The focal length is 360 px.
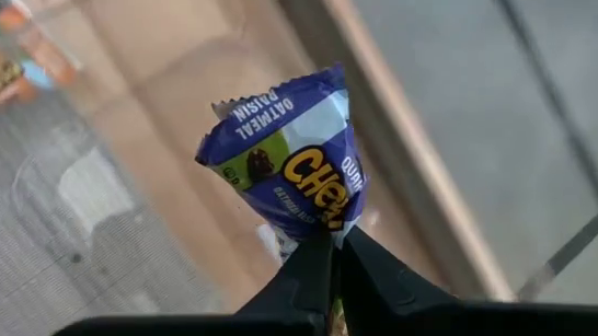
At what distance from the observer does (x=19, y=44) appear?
0.547ft

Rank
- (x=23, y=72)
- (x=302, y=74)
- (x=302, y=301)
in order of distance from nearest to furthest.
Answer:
(x=302, y=301) < (x=23, y=72) < (x=302, y=74)

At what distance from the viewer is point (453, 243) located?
0.220 meters

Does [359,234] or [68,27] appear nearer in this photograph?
[359,234]

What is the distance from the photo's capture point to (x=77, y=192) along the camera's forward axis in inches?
6.67

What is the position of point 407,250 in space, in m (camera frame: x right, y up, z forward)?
(0.068, -0.051, 0.220)

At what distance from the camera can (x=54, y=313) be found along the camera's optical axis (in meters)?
0.163

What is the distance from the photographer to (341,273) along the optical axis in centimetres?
8.9

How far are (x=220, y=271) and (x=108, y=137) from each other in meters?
0.088

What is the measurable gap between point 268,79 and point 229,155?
0.128 m

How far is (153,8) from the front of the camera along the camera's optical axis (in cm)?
18.8

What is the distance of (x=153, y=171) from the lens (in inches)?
7.13

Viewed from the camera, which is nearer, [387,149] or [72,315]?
[72,315]

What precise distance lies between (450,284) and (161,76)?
0.214 meters

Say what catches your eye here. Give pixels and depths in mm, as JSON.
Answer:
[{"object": "purple-and-white bar", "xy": [291, 153], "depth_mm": 86}]

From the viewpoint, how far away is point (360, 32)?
210 mm

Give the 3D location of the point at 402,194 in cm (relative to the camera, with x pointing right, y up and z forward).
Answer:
(6.4, -1.6, 22.0)

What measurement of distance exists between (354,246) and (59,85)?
16.5 cm
